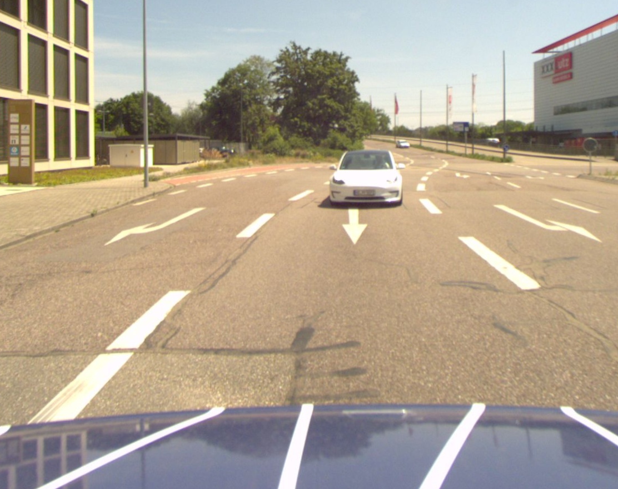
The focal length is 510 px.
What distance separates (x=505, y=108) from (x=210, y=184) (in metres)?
39.3

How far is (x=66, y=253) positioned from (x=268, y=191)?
34.2 feet

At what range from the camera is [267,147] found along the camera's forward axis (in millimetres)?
55641

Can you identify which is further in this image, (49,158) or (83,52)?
(83,52)

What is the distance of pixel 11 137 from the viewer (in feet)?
66.3

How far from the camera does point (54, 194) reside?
1786 cm

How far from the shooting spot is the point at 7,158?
2026 centimetres

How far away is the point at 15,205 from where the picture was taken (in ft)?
49.8

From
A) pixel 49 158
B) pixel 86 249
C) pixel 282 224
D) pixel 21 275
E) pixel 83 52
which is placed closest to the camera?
pixel 21 275

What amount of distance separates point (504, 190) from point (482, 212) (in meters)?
6.43

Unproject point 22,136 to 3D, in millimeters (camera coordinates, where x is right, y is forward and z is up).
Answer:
(-11762, 20205, 4462)

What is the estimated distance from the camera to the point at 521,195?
16019 millimetres

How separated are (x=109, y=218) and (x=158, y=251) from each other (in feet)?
17.3

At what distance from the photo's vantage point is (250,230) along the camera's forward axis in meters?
10.5

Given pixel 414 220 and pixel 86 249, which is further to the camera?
pixel 414 220

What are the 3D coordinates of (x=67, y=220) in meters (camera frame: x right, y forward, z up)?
(-5.81, 12.22, 0.63)

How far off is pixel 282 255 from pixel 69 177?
20.1m

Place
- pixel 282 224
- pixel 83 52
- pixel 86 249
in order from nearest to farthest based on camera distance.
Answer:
pixel 86 249 → pixel 282 224 → pixel 83 52

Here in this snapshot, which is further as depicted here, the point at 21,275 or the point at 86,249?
the point at 86,249

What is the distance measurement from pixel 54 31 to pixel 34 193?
13.7 m

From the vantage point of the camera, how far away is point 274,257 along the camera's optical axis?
25.9ft

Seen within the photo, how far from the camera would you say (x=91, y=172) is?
28942mm

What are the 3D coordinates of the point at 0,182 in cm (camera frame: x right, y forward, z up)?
(-1310, 2131, 270)
